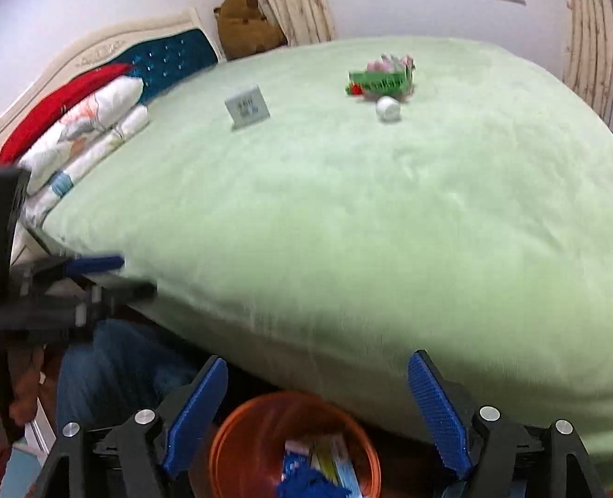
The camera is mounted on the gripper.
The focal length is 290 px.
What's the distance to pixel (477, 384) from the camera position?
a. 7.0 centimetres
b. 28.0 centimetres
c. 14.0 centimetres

c.

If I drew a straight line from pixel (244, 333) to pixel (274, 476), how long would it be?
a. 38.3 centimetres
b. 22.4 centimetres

a.

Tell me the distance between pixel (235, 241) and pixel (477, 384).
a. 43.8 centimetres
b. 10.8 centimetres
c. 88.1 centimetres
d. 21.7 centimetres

d.

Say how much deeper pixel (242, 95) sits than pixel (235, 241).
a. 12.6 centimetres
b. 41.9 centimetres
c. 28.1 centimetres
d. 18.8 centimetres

d.

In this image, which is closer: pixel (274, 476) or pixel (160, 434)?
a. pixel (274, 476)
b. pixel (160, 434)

b.

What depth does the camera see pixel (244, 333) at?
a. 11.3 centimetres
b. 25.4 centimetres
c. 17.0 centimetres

b.

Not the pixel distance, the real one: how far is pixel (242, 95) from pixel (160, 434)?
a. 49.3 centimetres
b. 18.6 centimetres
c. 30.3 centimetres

a.

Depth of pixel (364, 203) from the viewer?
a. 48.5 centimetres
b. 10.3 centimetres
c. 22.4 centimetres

c.

